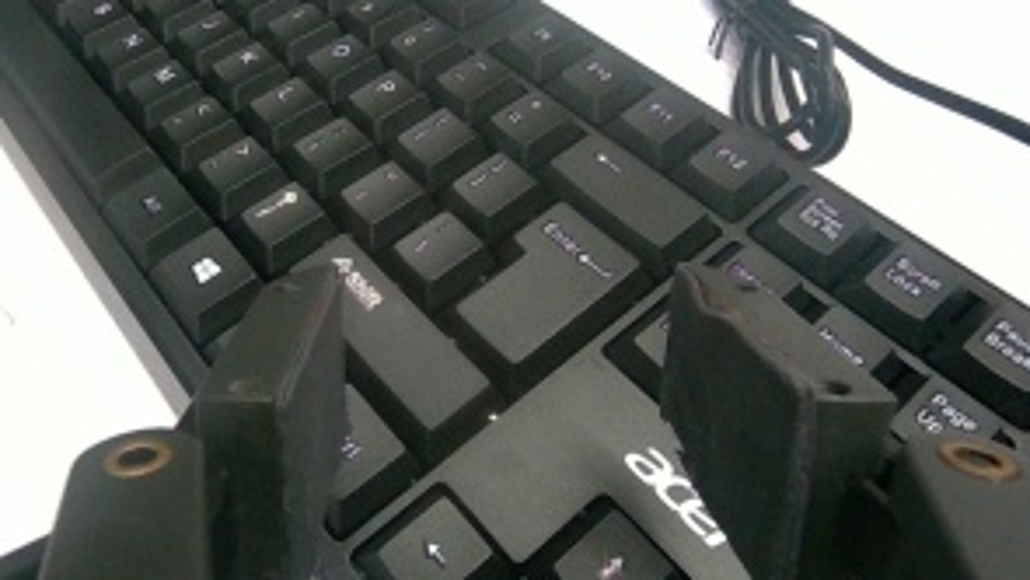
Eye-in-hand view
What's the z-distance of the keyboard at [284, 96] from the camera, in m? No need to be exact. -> The camera is 0.18 m from the keyboard at [284, 96].
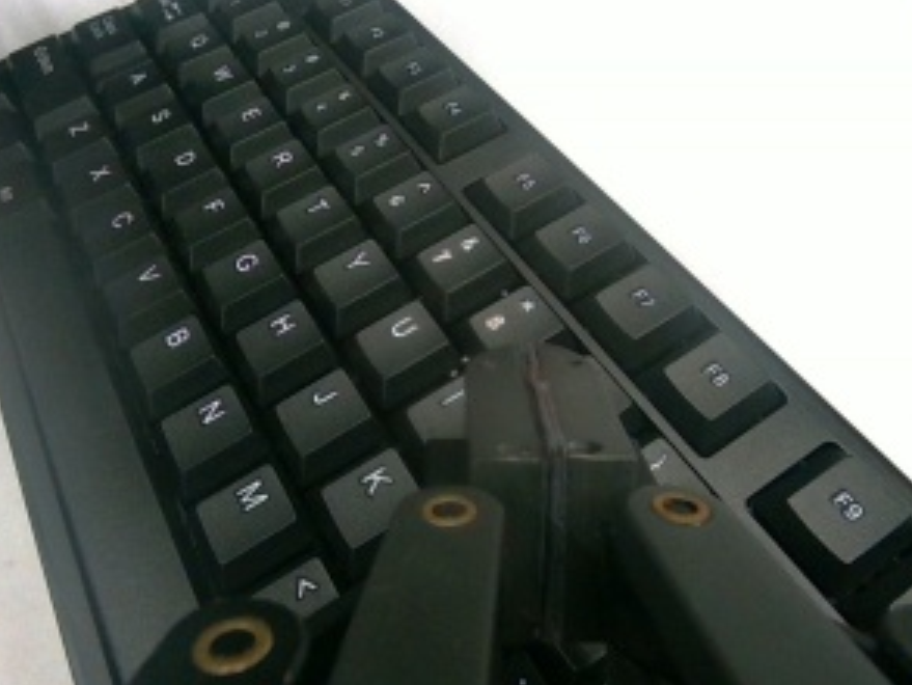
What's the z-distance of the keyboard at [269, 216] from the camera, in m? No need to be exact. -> The camera is 0.15 m from the keyboard at [269, 216].
